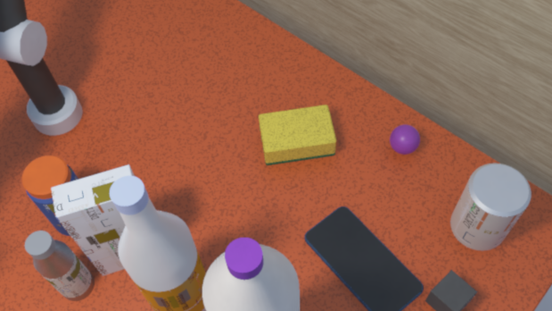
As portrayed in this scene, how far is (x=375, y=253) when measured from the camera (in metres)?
0.790

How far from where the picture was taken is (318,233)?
0.808 metres

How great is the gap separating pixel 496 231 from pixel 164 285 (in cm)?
41.1

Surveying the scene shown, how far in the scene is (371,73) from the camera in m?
1.441

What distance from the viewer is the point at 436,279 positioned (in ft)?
2.548

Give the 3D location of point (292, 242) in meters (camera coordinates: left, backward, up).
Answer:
(-0.022, -0.812, -0.118)

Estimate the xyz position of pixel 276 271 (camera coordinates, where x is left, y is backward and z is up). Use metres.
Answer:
(0.000, -0.507, -0.098)

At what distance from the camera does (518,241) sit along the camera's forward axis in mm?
800

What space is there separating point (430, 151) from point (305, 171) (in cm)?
18.6

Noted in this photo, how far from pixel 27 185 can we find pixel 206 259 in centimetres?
24.4

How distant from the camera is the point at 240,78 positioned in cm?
96.7

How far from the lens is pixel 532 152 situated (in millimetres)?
1240

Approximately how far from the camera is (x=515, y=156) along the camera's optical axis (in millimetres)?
1285

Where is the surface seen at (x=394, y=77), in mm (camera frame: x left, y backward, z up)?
(-273, -1389, 179)

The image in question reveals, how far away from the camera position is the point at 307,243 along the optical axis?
0.807 meters
